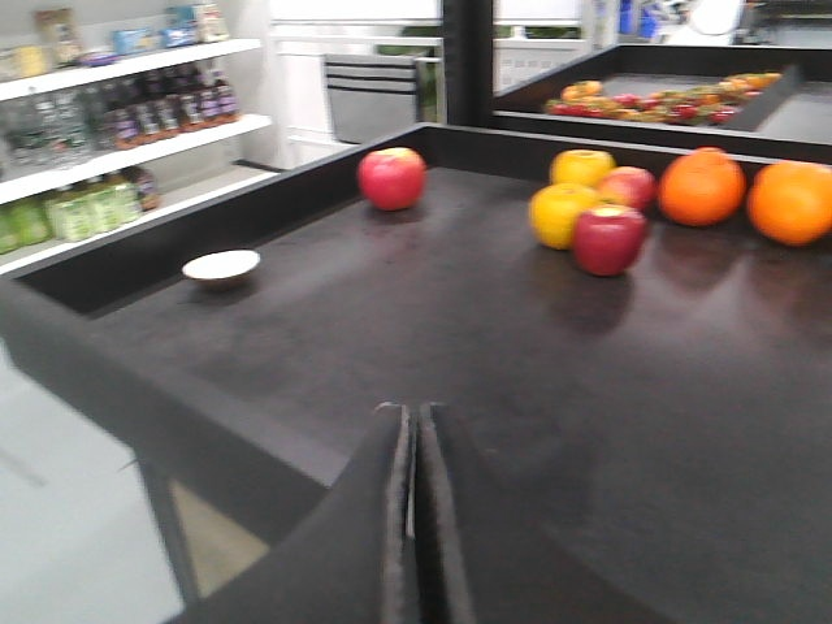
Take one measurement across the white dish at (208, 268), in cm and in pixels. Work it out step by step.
Real span ≈ 8.5 cm
Opposite edges: (182, 268), (254, 268)
Span in the image = 254 − 182 = 72 px
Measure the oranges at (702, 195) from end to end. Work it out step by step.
Real span ≈ 9.6 cm
Opposite edges: (702, 148), (702, 225)
Span in the image = 225 − 148 = 77 px
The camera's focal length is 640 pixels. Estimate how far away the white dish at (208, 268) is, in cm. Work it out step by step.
Depth = focal length × real span / span in the image = 640 × 8.5 / 72 = 75.6 cm
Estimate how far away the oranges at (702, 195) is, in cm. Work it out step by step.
Depth = focal length × real span / span in the image = 640 × 9.6 / 77 = 79.8 cm
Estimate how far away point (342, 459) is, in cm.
39.2
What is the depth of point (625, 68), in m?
1.73
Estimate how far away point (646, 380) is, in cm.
52.3
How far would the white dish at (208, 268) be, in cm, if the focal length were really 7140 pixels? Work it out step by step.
Depth = focal length × real span / span in the image = 7140 × 8.5 / 72 = 842.9 cm
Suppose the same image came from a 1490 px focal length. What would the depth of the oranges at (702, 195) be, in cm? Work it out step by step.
Depth = focal length × real span / span in the image = 1490 × 9.6 / 77 = 185.8 cm
